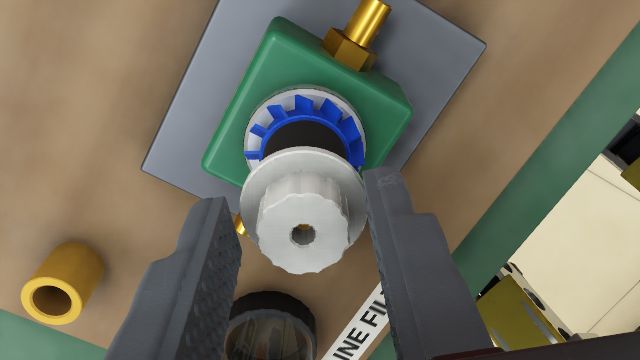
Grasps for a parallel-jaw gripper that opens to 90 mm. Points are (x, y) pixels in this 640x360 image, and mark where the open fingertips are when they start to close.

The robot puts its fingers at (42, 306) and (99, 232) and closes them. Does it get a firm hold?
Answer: Yes

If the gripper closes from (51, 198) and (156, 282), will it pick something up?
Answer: No

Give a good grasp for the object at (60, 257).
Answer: [[26, 247], [115, 295]]

